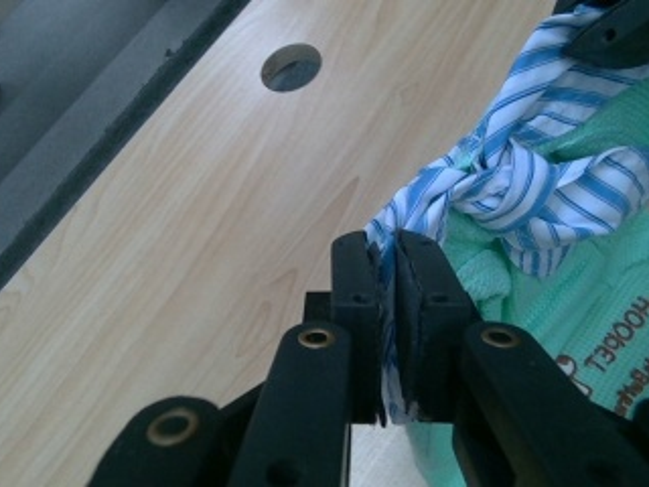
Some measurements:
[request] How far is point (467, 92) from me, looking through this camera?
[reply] 28.9 centimeters
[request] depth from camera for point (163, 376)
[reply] 26.3 centimeters
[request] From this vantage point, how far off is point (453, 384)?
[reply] 7.6 centimeters
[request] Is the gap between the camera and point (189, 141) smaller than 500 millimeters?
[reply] yes
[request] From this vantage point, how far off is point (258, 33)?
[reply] 36.3 centimeters
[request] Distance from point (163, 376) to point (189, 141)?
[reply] 17.2 centimeters
